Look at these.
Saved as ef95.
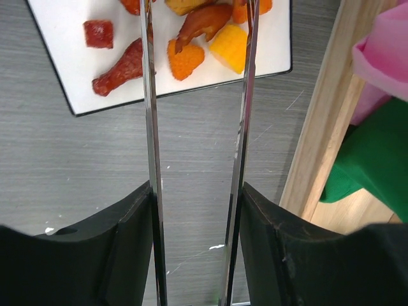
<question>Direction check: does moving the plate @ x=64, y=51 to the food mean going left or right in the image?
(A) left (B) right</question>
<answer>(B)</answer>
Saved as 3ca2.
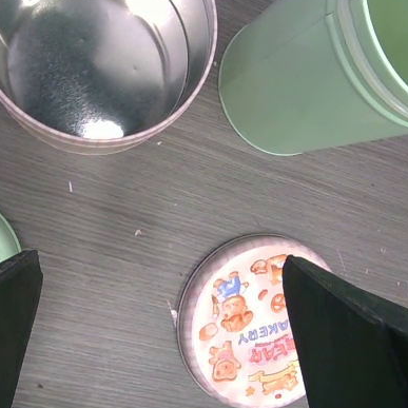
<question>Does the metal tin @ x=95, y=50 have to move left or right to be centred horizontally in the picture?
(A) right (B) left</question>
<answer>(A)</answer>
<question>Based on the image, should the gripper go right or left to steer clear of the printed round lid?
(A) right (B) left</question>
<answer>(B)</answer>
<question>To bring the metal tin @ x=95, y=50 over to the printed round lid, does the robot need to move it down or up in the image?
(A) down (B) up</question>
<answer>(A)</answer>
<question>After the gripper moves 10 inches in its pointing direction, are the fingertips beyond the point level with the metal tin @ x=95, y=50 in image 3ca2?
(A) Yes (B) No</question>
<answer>(A)</answer>
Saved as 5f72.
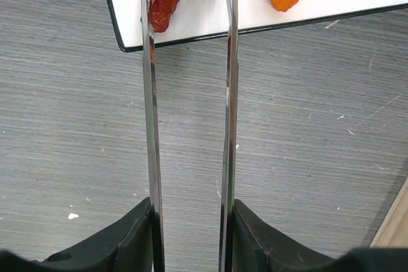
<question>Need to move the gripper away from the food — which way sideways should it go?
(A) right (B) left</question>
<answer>(A)</answer>
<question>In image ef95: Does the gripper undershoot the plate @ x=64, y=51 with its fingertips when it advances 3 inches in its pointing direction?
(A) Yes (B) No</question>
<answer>(A)</answer>
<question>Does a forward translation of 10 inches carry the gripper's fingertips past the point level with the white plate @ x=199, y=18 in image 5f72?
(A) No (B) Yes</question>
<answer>(B)</answer>
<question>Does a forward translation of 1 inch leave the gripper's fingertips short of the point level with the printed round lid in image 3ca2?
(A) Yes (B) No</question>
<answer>(A)</answer>
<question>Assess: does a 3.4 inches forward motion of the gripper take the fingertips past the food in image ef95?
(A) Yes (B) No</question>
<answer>(B)</answer>
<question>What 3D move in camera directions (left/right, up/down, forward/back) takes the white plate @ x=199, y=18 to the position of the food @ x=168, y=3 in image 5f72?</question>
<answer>0.7 inches to the left, then 0.1 inches up, then 0.4 inches back.</answer>
